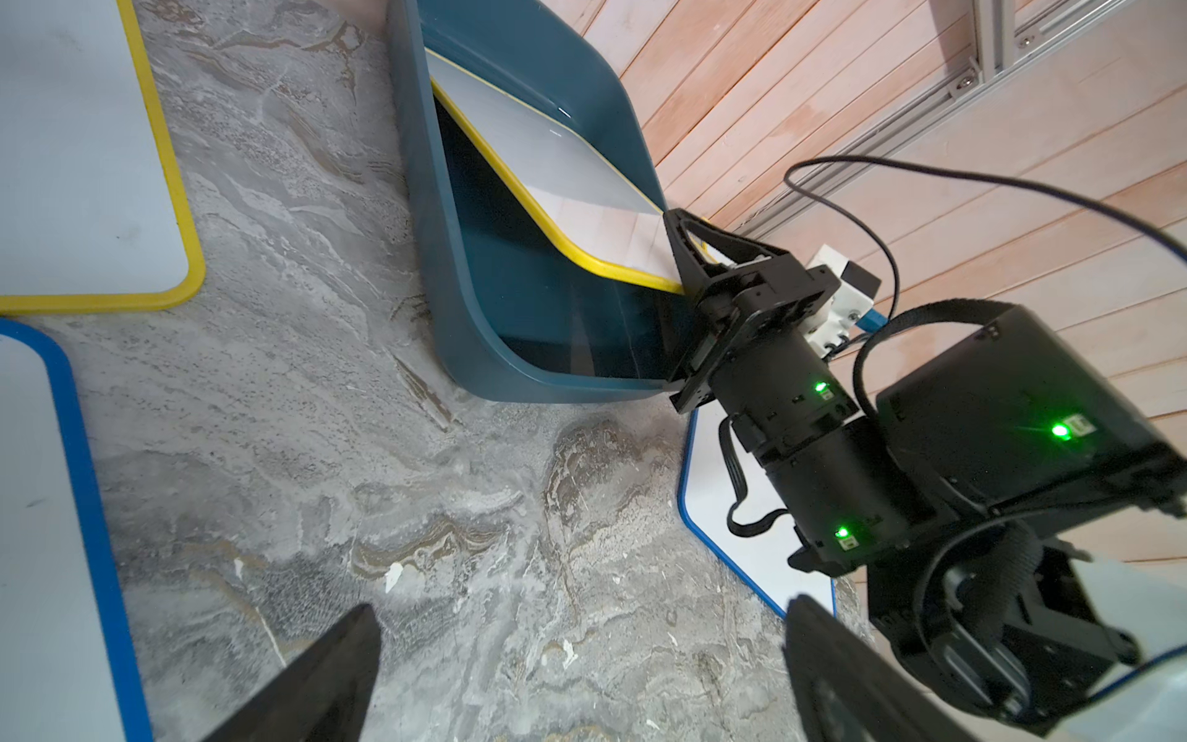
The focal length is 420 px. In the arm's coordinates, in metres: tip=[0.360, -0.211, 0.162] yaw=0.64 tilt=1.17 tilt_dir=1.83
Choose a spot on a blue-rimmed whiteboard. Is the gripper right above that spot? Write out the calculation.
Blue-rimmed whiteboard: pixel (93, 663)
Where the gripper would land: (372, 636)
Error right in the picture ≈ -0.089 m
Error up in the picture ≈ -0.009 m
Picture right, in the arm's axes = (cos(yaw), sin(yaw)) = (cos(0.64), sin(0.64)) = (0.802, 0.597)
Picture up, in the arm's axes = (-sin(yaw), cos(yaw)) = (-0.597, 0.802)
Move = error right × picture right + error up × picture up = -0.089 × (0.802, 0.597) + (-0.009) × (-0.597, 0.802) = (-0.066, -0.060) m
New position = tip + move = (0.360, -0.211) + (-0.066, -0.060) = (0.294, -0.271) m
Length of the move = √((-0.066)² + (-0.060)²) = 0.089 m
Lined up (within 0.02 m)? 0.089 ≥ 0.02, so no
